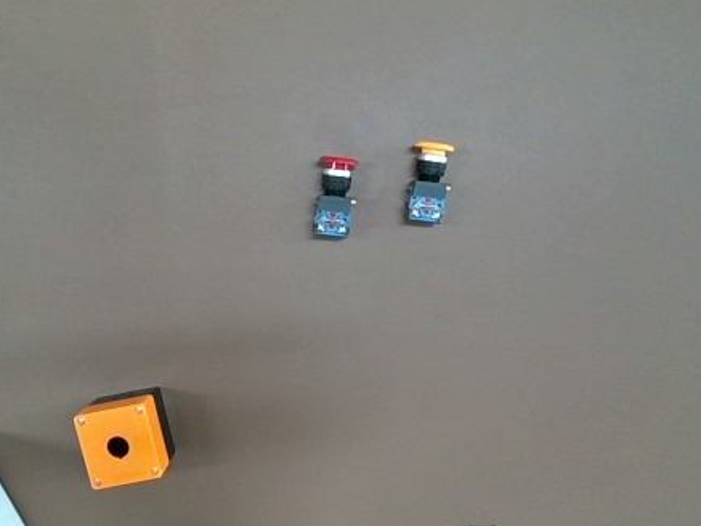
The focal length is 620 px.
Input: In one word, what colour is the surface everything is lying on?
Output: Grey
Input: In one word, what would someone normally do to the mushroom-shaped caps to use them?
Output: Press
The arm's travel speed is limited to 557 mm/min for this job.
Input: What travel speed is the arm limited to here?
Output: The arm is limited to 557 mm/min.
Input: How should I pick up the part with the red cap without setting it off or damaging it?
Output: Grip its body, not the cap.
Input: From this vantage point, how far off is the red-capped button at pixel column 334, row 196? Give it in cm.
Output: 60.9 centimetres
Input: What depth does the camera see the orange box at pixel column 124, row 440 at? Give it in cm.
Output: 59.4 centimetres
